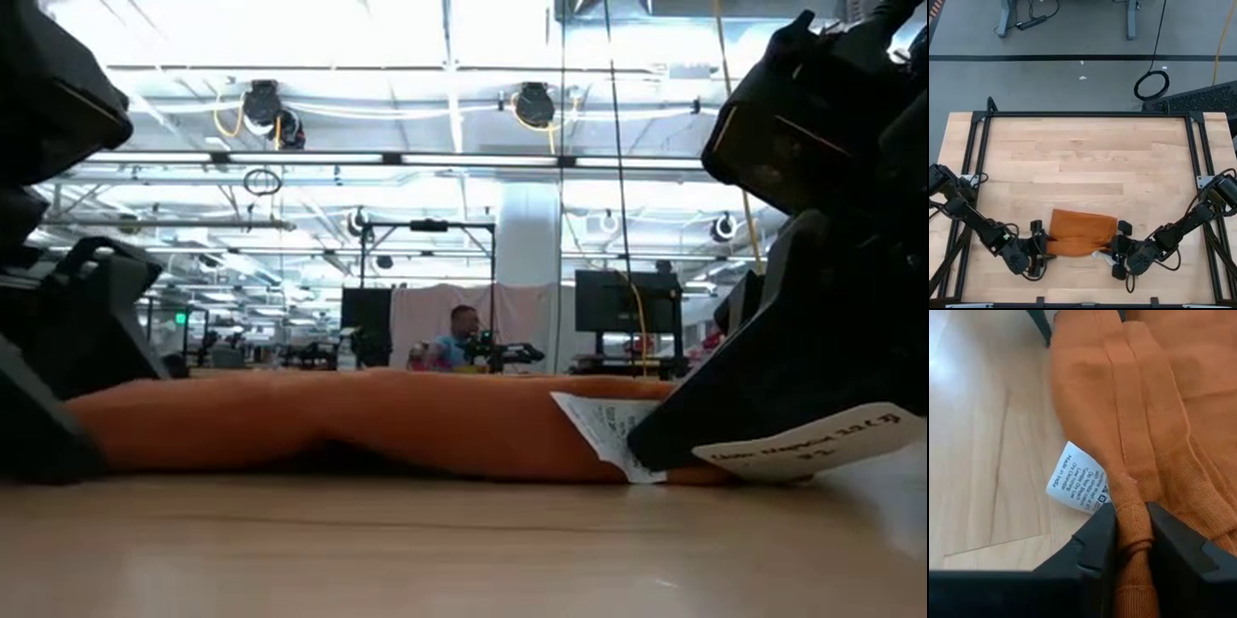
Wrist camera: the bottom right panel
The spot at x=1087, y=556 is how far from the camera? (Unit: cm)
Around 6.4 cm.
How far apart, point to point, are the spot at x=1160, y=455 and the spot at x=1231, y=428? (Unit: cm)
Around 4.1 cm.
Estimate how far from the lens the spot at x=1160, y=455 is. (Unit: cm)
Around 12.8 cm.
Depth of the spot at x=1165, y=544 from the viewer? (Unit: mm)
Around 77 mm.
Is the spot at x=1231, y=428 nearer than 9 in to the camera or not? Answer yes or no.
Yes.
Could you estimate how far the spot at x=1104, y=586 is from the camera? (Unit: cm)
Around 6.3 cm.
